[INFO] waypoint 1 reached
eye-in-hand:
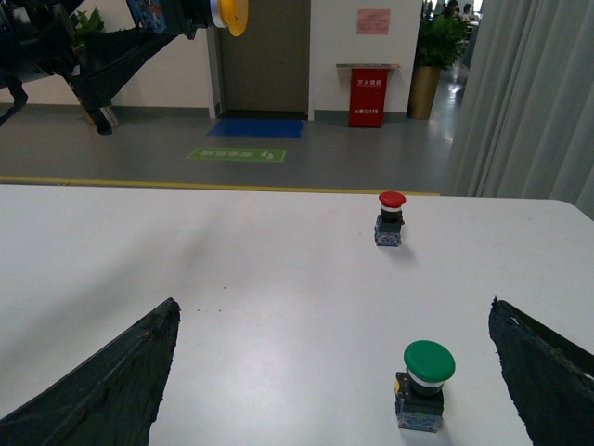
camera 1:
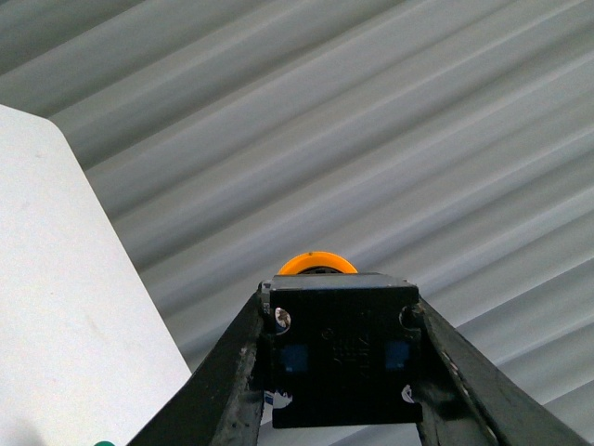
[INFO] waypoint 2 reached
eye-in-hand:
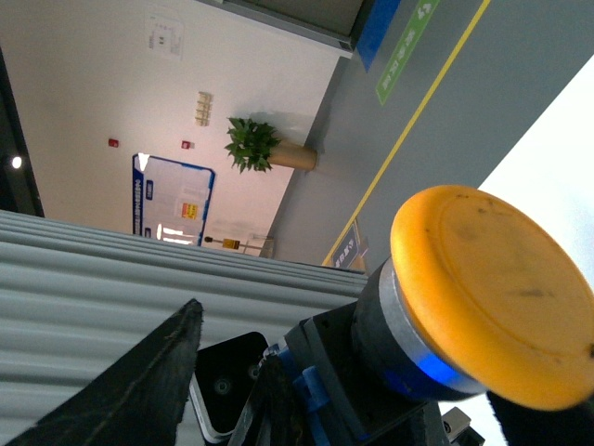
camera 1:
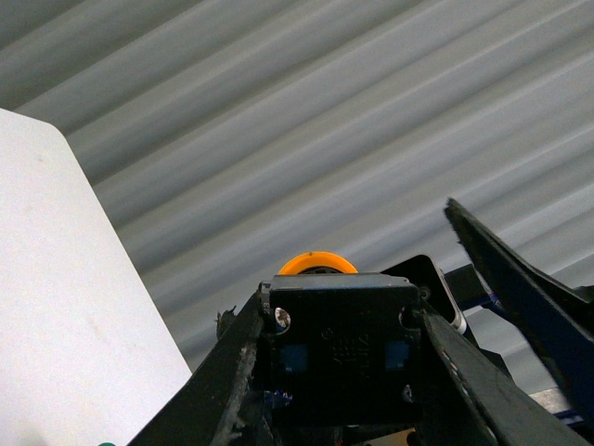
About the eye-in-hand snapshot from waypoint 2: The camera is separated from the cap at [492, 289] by 5.4 cm.
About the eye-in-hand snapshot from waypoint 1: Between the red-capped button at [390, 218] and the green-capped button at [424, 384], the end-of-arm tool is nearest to the green-capped button.
